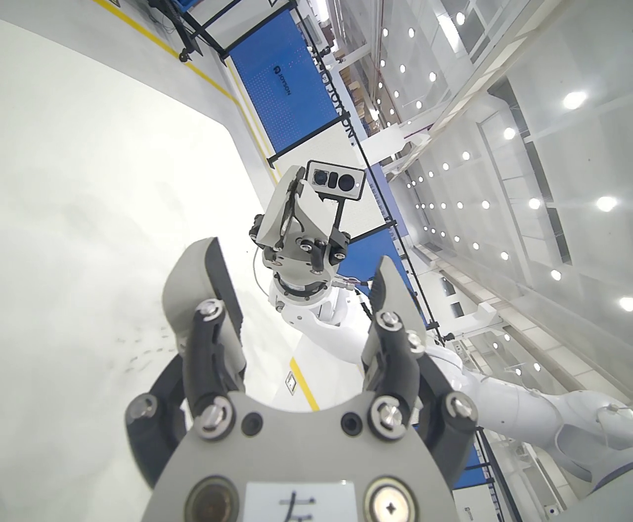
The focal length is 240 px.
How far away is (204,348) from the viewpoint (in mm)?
70

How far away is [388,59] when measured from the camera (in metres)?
5.577

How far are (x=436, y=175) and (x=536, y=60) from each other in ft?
10.242

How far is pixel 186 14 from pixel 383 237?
10.157 ft

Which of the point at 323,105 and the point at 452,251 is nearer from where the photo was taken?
the point at 323,105

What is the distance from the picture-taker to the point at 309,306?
0.950 ft

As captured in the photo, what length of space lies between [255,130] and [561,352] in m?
5.972

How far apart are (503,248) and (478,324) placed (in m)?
1.712

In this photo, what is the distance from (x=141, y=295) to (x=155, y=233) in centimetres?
8.9

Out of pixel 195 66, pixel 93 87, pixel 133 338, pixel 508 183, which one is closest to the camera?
pixel 133 338

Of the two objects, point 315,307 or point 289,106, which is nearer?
point 315,307

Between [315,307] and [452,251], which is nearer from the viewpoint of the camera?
[315,307]

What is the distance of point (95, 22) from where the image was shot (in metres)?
1.157

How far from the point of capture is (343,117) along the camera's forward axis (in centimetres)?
254.2

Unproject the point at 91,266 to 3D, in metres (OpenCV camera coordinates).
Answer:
(-0.212, 0.005, 0.221)

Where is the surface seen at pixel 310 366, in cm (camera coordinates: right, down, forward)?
(1.7, 90.5, 202.0)

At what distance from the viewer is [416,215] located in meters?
6.579

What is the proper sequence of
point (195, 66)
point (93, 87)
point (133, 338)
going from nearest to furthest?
point (133, 338), point (93, 87), point (195, 66)

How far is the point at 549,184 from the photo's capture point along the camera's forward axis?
12.135 ft

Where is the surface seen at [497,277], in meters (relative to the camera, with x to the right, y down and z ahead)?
(4.368, 0.367, 5.305)

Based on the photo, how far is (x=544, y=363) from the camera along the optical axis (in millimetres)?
3852

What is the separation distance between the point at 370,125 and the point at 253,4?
4.832m

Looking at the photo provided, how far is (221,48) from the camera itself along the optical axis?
8.287 feet
